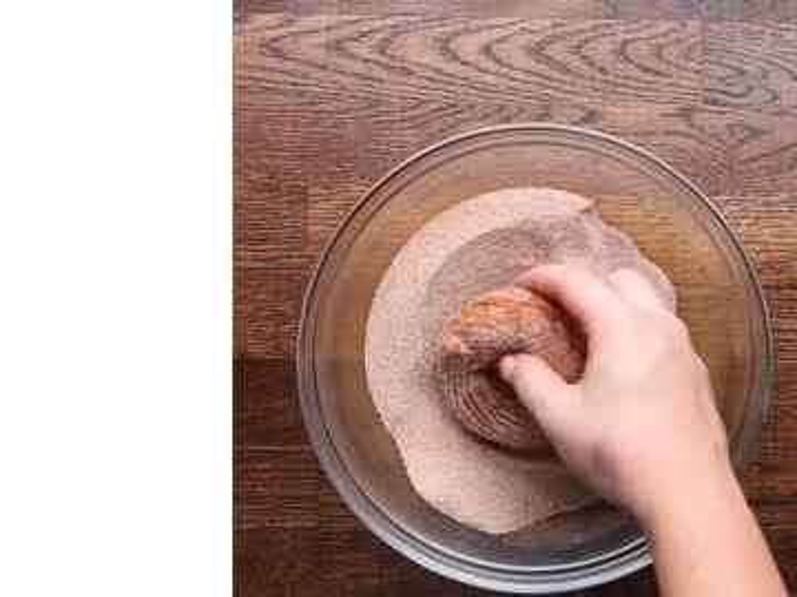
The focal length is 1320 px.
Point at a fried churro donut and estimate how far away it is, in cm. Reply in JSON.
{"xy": [488, 348], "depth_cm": 72.4}
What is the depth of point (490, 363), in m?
0.738
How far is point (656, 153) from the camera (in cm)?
80.6
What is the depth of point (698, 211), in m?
0.782
